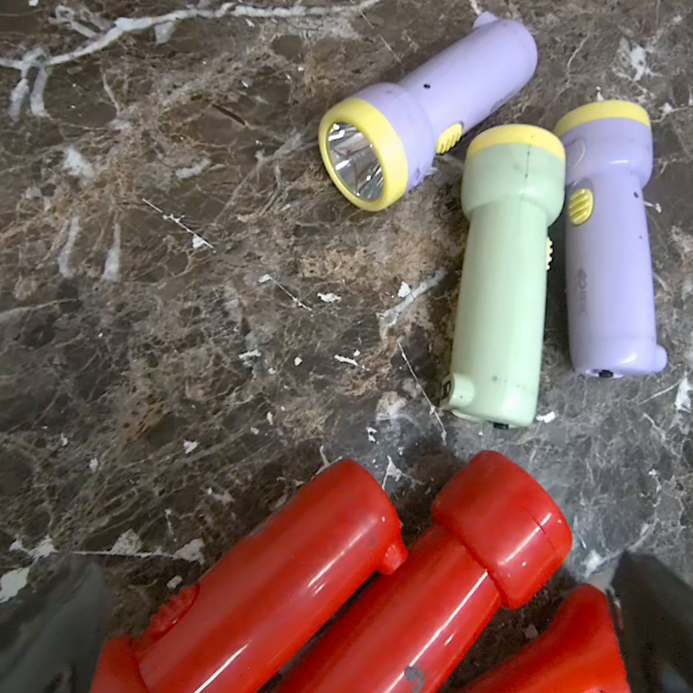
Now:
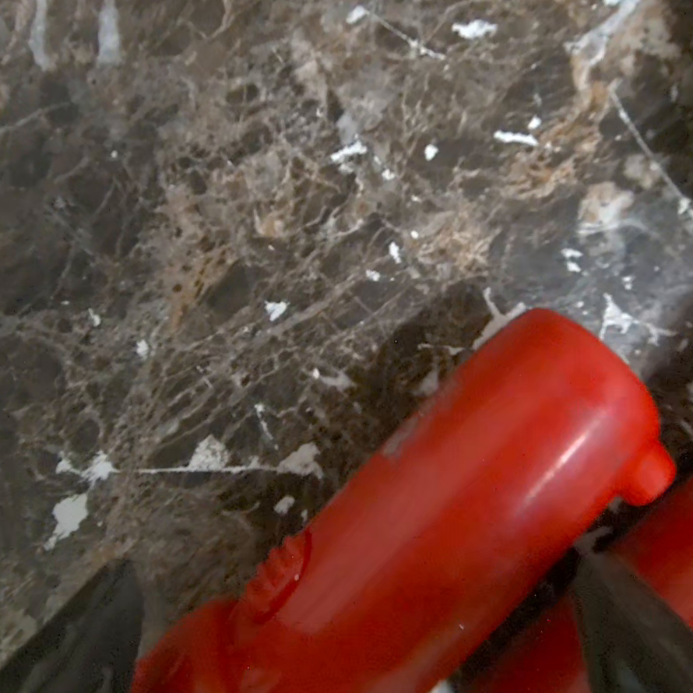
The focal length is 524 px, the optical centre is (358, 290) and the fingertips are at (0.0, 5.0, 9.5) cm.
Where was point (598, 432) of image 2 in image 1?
[367, 533]
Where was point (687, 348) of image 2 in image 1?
[430, 493]
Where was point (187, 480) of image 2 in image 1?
[107, 561]
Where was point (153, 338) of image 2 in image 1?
[103, 457]
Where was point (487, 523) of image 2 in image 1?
[302, 582]
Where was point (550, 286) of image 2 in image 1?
[358, 448]
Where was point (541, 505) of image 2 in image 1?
[332, 574]
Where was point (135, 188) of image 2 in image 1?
[110, 358]
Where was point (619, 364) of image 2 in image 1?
[379, 492]
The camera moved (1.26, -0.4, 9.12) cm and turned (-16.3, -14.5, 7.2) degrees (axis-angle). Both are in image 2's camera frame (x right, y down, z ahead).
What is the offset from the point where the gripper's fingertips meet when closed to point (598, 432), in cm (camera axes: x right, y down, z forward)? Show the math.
Same point in image 1: (367, 533)
Lens distortion: small
Corrected for the turn = (367, 533) rotated by (16.3, 14.5, -7.2) degrees = (518, 364)
Shift in x = 518 - 598 = -80 px
Pixels from centre = 518 - 358 = 160 px
Depth = (focal length · move right - pixels from centre · move ahead) / shift = (524 · 1.26 - 160 · 9.12) / (-80) = (660.24 - 1459.2) / (-80) = -798.96 / (-80) = 10.0 cm
Right of the camera ≈ 4.6 cm
Down from the camera ≈ 2.5 cm
Offset = (right, down, depth) - fingertips = (4.6, 2.5, 10.0) - (0.0, 5.0, 9.5) = (4.6, -2.5, 0.5) cm
Between the fingers? no
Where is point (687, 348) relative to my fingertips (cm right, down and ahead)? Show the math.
Same point in image 1: (430, 493)
Lens distortion: small
Corrected for the turn = (430, 493) rotated by (16.3, 14.5, -7.2) degrees = (581, 324)
Shift in x = 581 - 687 = -106 px
Pixels from centre = 581 - 358 = 223 px
Depth = (focal length · move right - pixels from centre · move ahead) / shift = (524 · 1.26 - 223 · 9.12) / (-106) = (660.24 - 2033.76) / (-106) = -1373.52 / (-106) = 13.0 cm
Right of the camera = (x - centre x) · depth / focal length = (687 - 358) · 13.0 / 524 = 8.2 cm
Down from the camera = (y - centre y) · depth / focal length = (348 - 290) · 13.0 / 524 = 1.4 cm
Offset = (right, down, depth) - fingertips = (8.2, 1.4, 13.0) - (0.0, 5.0, 9.5) = (8.2, -3.6, 3.5) cm
Between the fingers? no
